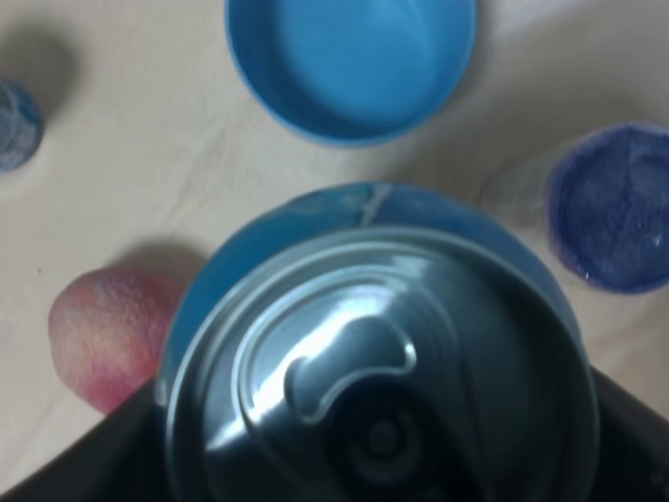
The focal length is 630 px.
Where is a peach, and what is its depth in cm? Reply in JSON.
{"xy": [110, 319], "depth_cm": 27.8}
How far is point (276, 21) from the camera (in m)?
0.330
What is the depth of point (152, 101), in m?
0.345
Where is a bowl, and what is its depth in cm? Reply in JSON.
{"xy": [351, 72], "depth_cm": 33.5}
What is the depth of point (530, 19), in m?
0.349
